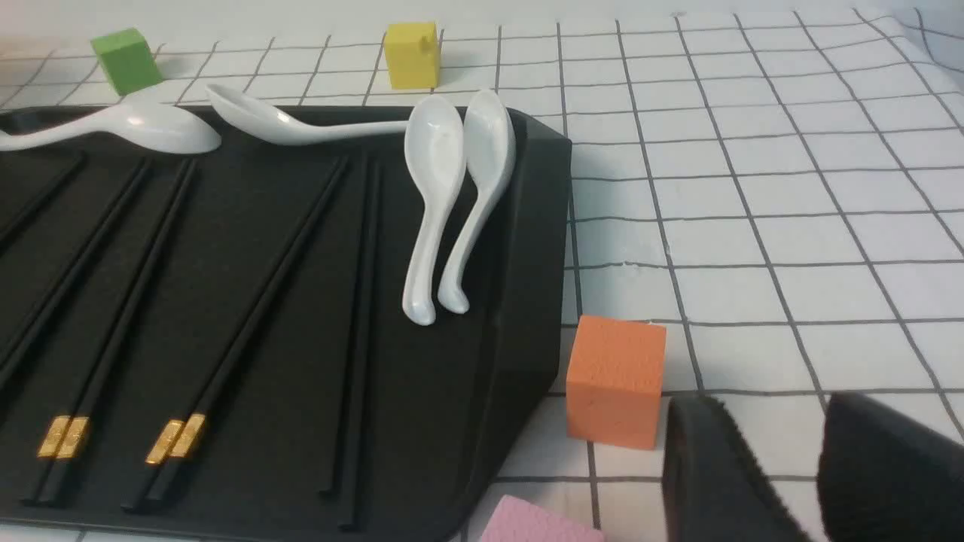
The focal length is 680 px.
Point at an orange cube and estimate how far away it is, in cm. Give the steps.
Position in the image: (617, 381)
Edges: (607, 444), (621, 320)
Apparent span = √((621 − 607)² + (444 − 320)²) = 125 px
Real span ≈ 5.1 cm
Distance from the camera = focal length × real span ÷ apparent span = 680 × 5.1 ÷ 125 = 27.7 cm
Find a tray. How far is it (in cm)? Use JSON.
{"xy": [452, 376], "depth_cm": 31.3}
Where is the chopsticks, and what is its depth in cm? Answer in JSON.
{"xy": [248, 324], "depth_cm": 34.7}
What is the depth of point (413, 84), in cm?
53.3
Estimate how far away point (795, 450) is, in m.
0.277
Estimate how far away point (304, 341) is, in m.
0.338
